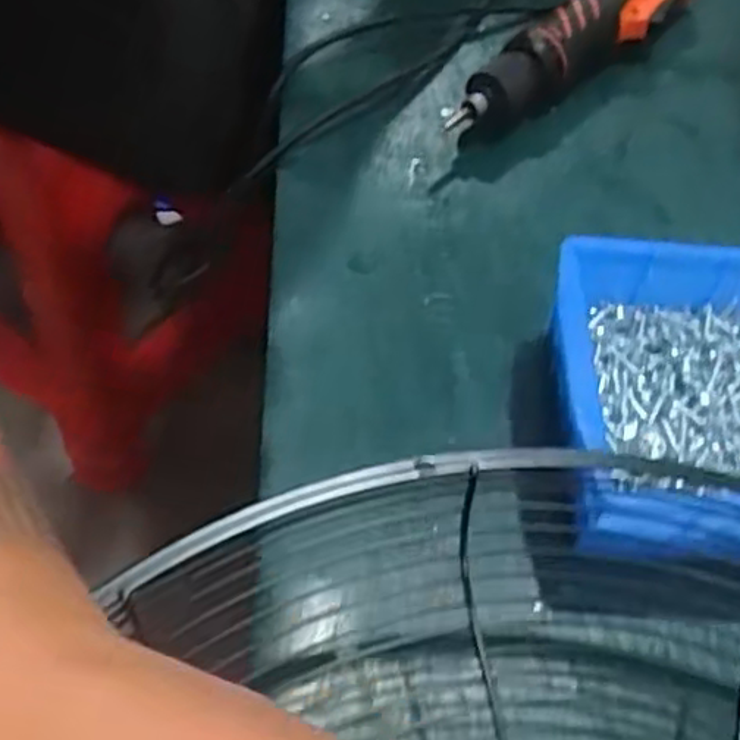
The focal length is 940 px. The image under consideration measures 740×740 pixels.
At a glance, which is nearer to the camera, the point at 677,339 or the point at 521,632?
the point at 521,632

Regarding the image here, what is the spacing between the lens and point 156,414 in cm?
116.2

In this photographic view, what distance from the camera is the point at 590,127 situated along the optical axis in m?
0.562

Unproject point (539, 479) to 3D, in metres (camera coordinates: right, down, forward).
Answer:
(0.071, 0.046, 0.397)

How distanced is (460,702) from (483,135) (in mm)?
320

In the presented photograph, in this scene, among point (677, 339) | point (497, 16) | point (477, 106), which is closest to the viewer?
point (677, 339)

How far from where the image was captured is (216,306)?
1081mm

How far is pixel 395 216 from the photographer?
1.653 feet

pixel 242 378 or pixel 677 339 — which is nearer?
pixel 677 339

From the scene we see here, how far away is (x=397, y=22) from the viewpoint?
1.895ft

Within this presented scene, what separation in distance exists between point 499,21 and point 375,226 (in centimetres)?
21.2

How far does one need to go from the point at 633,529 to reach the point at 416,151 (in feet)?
0.823

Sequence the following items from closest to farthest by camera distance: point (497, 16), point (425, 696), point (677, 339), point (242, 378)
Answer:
point (425, 696) → point (677, 339) → point (497, 16) → point (242, 378)

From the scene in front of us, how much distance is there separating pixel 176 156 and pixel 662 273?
50.0 centimetres

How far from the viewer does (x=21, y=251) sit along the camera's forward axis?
106.4cm

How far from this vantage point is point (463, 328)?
460mm

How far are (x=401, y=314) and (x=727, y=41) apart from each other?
0.346m

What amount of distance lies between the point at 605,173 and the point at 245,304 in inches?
23.37

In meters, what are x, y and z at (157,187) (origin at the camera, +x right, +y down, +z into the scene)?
(-0.197, -0.170, 0.873)

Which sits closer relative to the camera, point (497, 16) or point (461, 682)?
point (461, 682)

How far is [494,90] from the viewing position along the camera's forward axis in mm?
539

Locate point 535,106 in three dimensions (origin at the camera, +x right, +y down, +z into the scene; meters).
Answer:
(0.099, -0.157, 0.555)

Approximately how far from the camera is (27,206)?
0.976 metres
